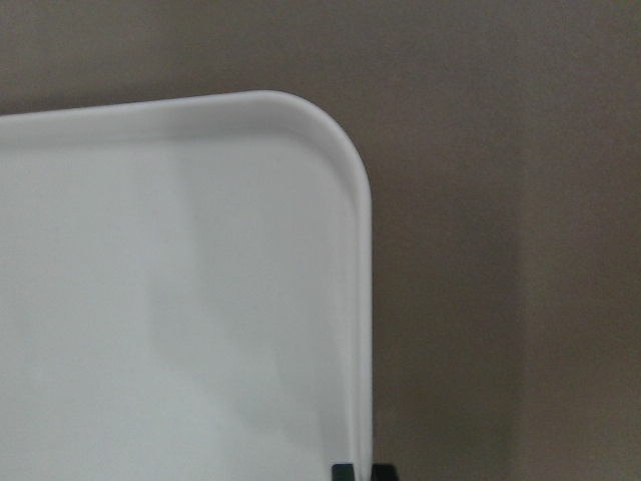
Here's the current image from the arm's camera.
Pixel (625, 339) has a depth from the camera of 15.3 centimeters.
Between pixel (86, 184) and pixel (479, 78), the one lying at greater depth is pixel (86, 184).
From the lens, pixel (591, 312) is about 15.5 centimeters away.
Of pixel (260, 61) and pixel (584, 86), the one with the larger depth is pixel (260, 61).
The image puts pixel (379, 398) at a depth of 17.7 centimeters.
